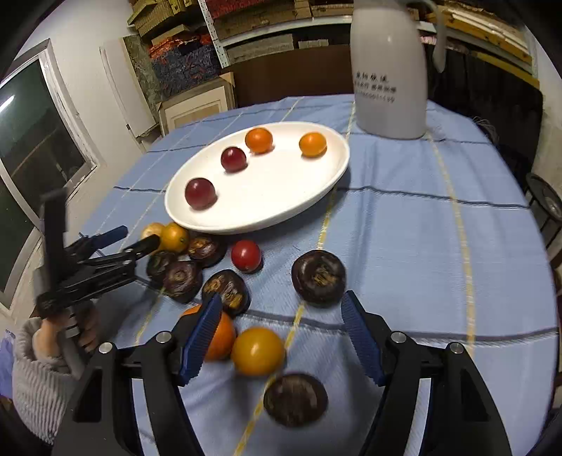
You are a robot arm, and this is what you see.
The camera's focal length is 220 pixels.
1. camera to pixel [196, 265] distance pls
The depth is 20.7 centimetres.
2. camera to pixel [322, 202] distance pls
The depth is 24.1 centimetres.
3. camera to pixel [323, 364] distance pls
The depth is 13.7 centimetres.
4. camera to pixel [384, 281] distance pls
The depth is 16.7 centimetres.
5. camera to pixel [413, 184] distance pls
The depth is 22.8 centimetres.
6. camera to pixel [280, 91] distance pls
The depth is 96.9 centimetres.
